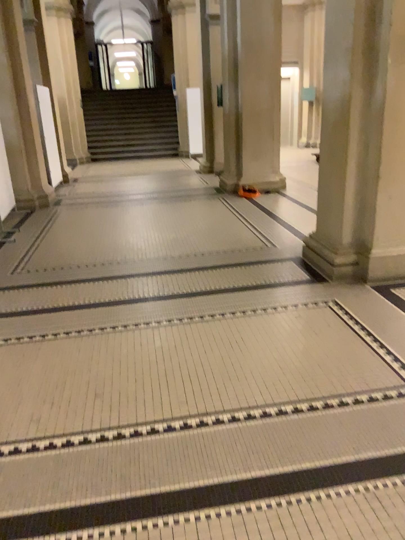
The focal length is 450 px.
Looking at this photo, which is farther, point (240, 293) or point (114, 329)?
point (240, 293)

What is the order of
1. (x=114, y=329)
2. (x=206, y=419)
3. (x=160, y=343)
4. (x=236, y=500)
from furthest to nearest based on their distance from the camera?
(x=114, y=329) → (x=160, y=343) → (x=206, y=419) → (x=236, y=500)

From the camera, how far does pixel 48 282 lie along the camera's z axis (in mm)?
4152

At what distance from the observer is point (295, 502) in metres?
1.75

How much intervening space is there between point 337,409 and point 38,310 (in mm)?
2420

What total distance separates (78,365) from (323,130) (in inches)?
105

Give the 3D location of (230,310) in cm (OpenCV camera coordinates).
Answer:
(21, 35, 341)

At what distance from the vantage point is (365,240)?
12.1ft

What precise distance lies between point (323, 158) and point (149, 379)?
240 cm

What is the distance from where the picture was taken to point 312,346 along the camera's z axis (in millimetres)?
2836

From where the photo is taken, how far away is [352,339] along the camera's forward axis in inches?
113

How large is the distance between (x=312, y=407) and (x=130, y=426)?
909 mm

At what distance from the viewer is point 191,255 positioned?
473cm

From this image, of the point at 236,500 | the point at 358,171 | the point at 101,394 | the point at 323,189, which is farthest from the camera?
the point at 323,189

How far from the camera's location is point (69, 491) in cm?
183

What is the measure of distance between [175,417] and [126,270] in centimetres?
236

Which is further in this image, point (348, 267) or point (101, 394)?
point (348, 267)

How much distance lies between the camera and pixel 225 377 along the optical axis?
2.55 meters

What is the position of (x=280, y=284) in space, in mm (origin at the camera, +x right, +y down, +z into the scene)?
(675, 177, 3846)

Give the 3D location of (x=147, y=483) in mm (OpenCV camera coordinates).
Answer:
(-222, 900, 1849)

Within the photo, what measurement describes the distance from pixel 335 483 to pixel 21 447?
1401 mm

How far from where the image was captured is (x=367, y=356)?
2678mm

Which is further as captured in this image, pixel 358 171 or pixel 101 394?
pixel 358 171
